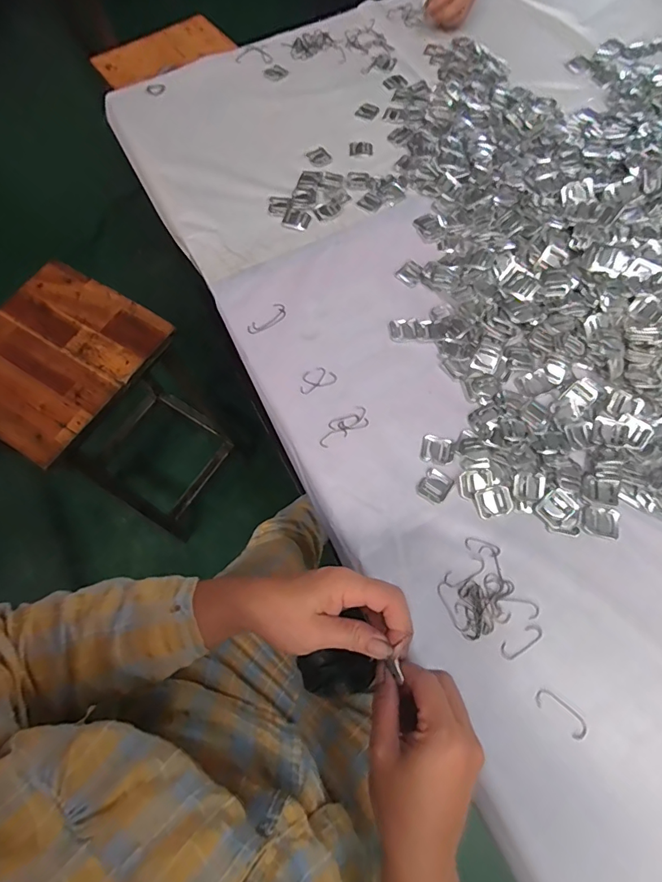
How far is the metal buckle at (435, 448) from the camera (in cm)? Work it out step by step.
Opposite edges: (421, 446), (455, 453)
Real span ~ 3.8 cm
Span in the image = sqrt((455 - 421)**2 + (453 - 446)**2) = 35 px
Focal length ~ 450 px
Depth = focal length * real span / span in the image = 450 * 3.8 / 35 = 48.9 cm
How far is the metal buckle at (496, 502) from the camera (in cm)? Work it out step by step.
Opposite edges: (476, 507), (511, 497)
Real span ~ 3.8 cm
Span in the image = sqrt((511 - 476)**2 + (507 - 497)**2) = 36 px
Depth = focal length * real span / span in the image = 450 * 3.8 / 36 = 47.5 cm
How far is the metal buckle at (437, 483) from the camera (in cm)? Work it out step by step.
Opposite edges: (444, 472), (426, 499)
Real span ~ 3.4 cm
Span in the image = sqrt((444 - 426)**2 + (499 - 472)**2) = 32 px
Depth = focal length * real span / span in the image = 450 * 3.4 / 32 = 47.8 cm
